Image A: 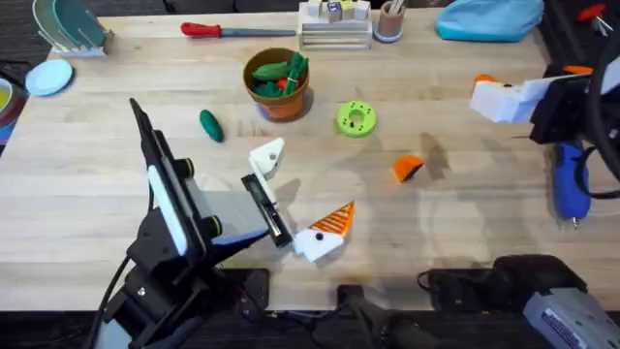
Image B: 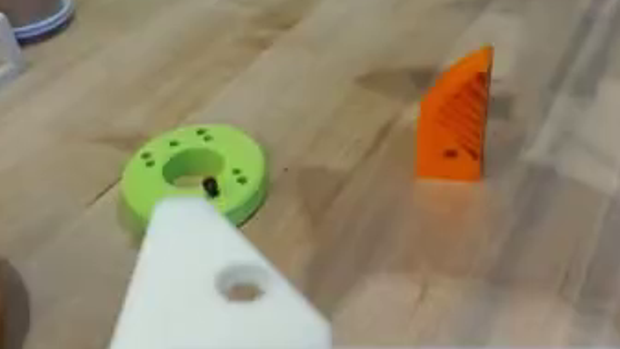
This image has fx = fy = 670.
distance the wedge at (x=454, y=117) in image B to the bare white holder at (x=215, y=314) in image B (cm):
30
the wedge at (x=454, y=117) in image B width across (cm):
4
